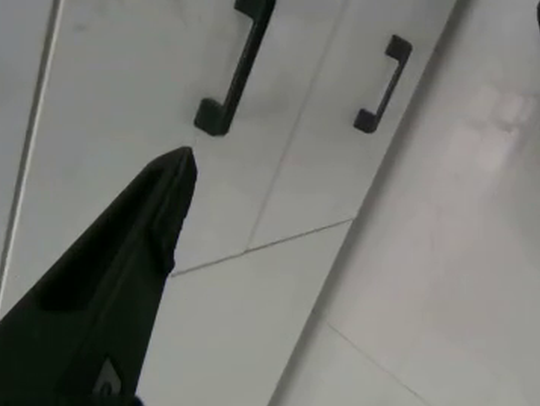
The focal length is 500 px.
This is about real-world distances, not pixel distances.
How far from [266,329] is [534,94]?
42.0 cm

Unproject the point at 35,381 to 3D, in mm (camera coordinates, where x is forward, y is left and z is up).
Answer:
(72, 31, -24)

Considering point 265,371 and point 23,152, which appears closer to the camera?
point 23,152

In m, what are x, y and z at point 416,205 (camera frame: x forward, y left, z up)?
(0.663, -0.202, -0.004)

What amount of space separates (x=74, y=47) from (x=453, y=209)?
1.682ft

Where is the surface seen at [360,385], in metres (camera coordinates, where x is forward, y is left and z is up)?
(0.753, -0.140, -0.280)

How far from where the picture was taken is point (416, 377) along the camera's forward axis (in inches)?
27.44

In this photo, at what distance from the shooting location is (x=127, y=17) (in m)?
0.26

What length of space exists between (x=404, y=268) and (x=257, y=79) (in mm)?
431

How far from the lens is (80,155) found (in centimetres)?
28.8

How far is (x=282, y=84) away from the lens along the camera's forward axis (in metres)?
0.36

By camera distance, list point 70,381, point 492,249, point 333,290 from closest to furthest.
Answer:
point 70,381 < point 492,249 < point 333,290

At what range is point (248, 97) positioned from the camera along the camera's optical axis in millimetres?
347

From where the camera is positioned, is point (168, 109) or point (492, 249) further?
point (492, 249)

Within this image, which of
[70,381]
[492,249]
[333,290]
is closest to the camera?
[70,381]

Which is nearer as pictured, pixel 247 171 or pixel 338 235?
pixel 247 171

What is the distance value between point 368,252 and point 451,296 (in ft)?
0.44

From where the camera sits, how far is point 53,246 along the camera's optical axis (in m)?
0.31

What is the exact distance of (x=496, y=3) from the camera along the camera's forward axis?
57.0 cm

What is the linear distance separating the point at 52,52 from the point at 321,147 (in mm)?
242

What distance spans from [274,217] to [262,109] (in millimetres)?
118

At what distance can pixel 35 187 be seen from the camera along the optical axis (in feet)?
0.92

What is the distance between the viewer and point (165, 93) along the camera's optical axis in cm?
30.2
